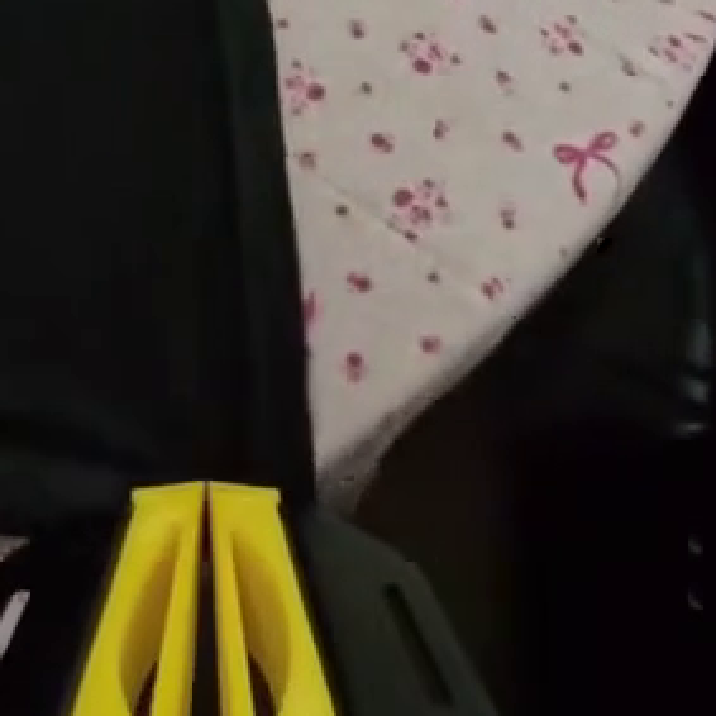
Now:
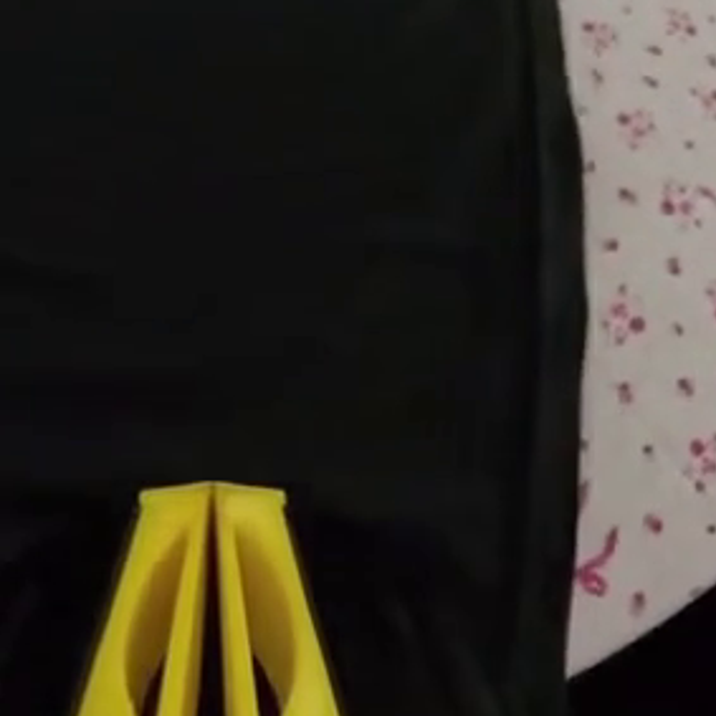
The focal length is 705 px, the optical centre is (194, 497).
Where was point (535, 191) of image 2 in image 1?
out of view
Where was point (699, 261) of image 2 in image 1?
[389, 20]
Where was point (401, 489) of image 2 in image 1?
[69, 301]
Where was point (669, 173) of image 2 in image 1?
out of view
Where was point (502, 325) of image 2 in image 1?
[159, 126]
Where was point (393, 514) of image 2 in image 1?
[65, 326]
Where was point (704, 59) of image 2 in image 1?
out of view
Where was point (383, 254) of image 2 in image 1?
[37, 95]
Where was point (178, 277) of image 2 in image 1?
out of view
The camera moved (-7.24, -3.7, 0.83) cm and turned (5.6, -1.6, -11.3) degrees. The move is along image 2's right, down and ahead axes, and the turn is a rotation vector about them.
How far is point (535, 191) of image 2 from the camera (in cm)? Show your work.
In image 1: out of view, so can't triangulate
Depth by eye ≈ 19.2 cm
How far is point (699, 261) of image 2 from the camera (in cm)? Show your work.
In image 1: (389, 20)
Lens distortion: too large to triangulate
Depth by eye ≈ 18.7 cm
